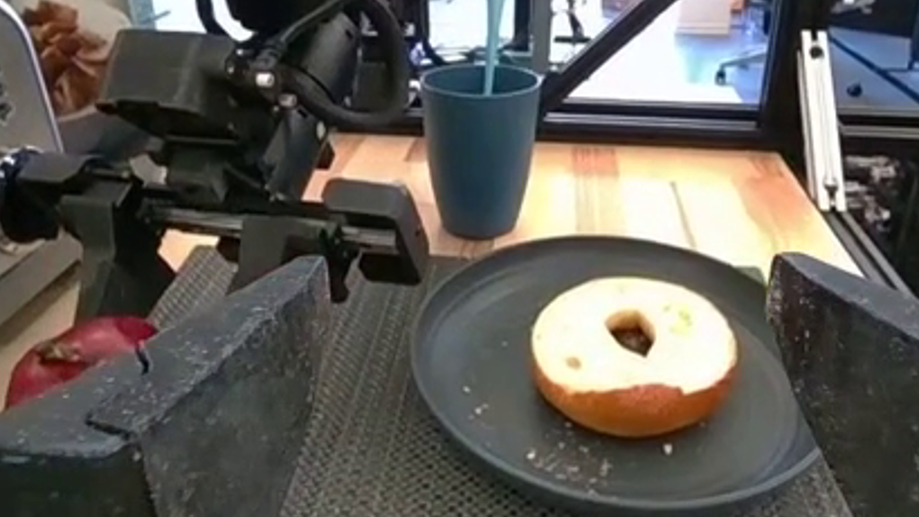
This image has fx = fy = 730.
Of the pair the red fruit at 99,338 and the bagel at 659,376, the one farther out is the bagel.
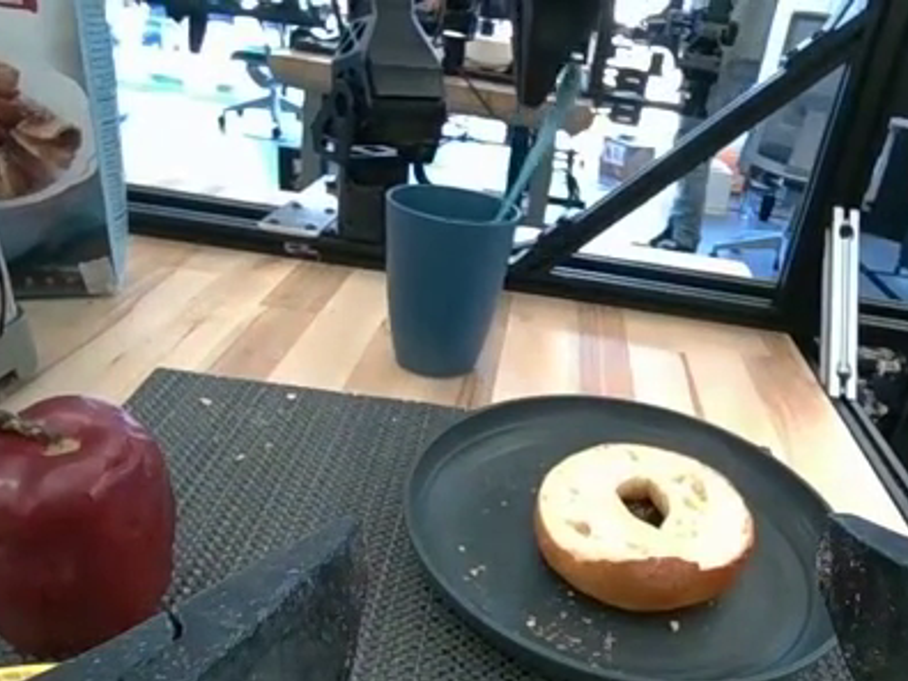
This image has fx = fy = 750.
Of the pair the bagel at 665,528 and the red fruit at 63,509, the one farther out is the bagel.
